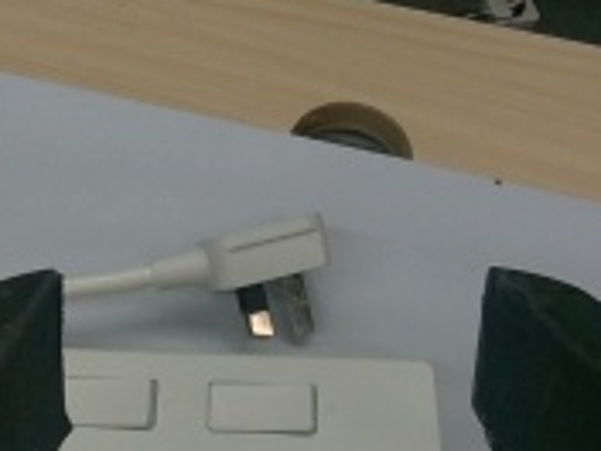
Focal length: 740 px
What's the range from the camera to the plug located at (261, 278), in cm?
From the look of it, the plug located at (261, 278) is 21.5 cm from the camera.
I'd like to know which is nearer the camera: point (63, 165) or point (571, 319).
Of point (63, 165) and point (571, 319), nearest the camera position is point (571, 319).
How far back from the lens is point (134, 439), in cm?
The distance from the camera to point (134, 439) is 19.4 cm.
Depth-wise, how much farther is point (70, 100) than point (210, 281), in cm?
Along the optical axis, point (70, 100) is offset behind point (210, 281) by 6.0 cm.
Give the depth of point (520, 394) relative to the camera. (in cm)
The scene depth at point (520, 394) is 9.2 cm.
In this picture, how far from the camera is point (145, 148), in cm?
The camera sees point (145, 148) at a depth of 27.2 cm.
